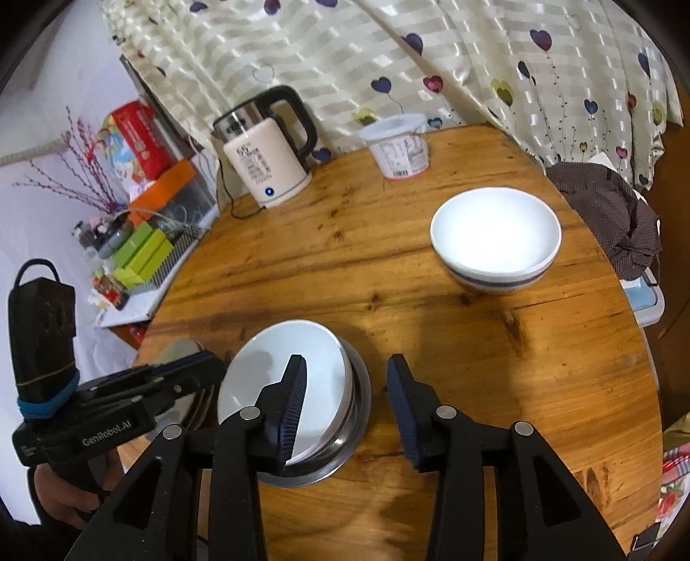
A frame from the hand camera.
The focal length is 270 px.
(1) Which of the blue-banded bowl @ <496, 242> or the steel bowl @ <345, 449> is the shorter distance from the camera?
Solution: The steel bowl sits closer.
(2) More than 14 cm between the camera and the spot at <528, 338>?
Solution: yes
